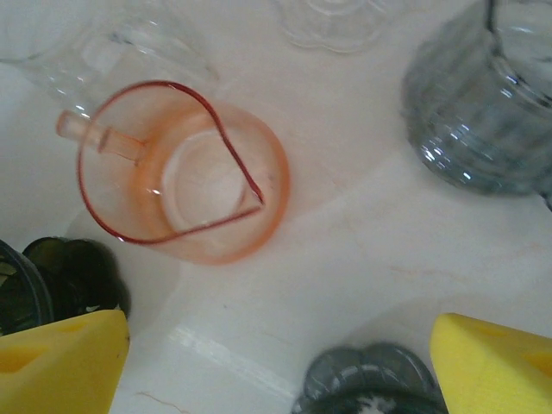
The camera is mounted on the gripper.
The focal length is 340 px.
### Is the separation between the orange dripper seen at 181,168 and the tool tip below 30cm? (yes/no)
Yes

